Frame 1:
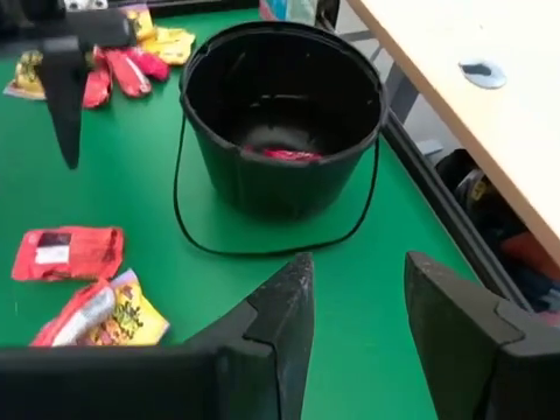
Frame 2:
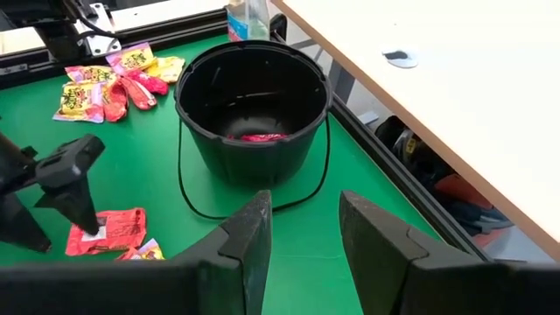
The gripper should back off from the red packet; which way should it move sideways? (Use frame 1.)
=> Right
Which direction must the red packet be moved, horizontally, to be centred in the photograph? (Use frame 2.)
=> Right
